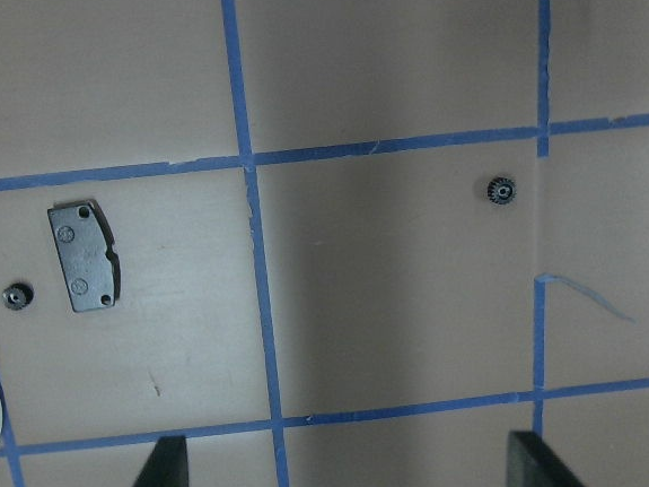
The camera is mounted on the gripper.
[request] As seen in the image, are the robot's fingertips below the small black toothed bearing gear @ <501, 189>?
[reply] Yes
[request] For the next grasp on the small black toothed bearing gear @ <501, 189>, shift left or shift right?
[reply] Right
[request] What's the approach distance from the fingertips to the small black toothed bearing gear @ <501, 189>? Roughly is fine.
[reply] 11 in
